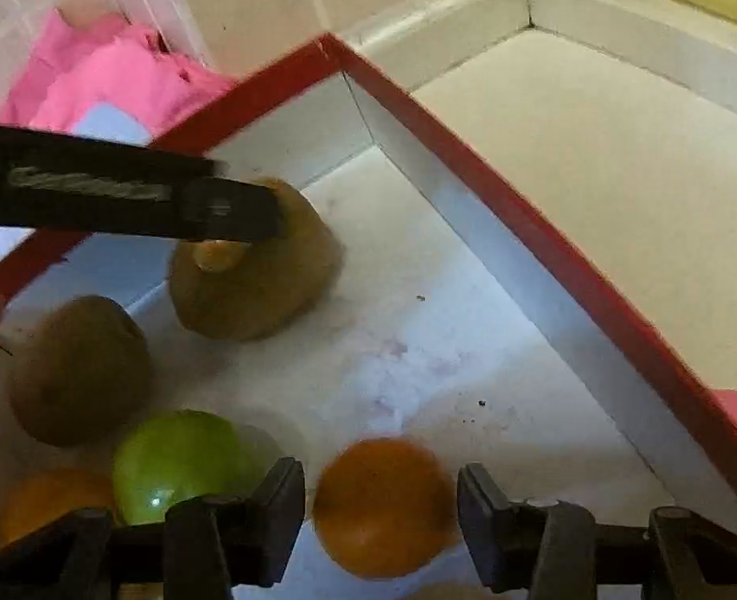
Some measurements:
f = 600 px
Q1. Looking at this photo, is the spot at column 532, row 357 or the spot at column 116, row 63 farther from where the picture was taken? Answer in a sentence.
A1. Of the spot at column 532, row 357 and the spot at column 116, row 63, the more distant from the viewpoint is the spot at column 116, row 63.

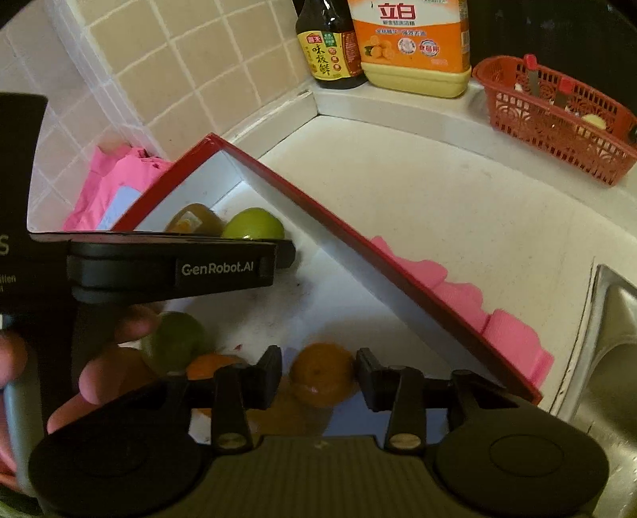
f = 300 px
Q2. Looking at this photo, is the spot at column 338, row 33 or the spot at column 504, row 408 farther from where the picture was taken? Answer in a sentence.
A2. Of the spot at column 338, row 33 and the spot at column 504, row 408, the more distant from the viewpoint is the spot at column 338, row 33.

